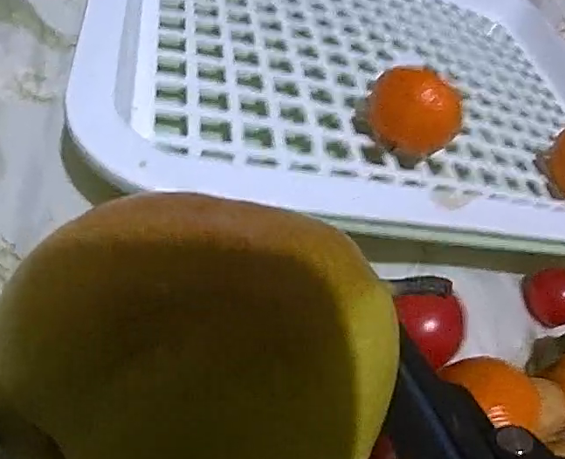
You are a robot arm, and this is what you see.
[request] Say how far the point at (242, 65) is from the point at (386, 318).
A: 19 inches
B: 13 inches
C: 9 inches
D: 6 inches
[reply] D
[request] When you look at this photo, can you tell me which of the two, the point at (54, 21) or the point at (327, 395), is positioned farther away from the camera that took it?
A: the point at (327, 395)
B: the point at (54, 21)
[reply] B
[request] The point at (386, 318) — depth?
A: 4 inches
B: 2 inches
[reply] A
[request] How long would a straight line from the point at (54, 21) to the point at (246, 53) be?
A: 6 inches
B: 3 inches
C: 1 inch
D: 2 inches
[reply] B
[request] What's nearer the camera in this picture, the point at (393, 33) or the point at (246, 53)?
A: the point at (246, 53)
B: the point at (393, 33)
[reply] A
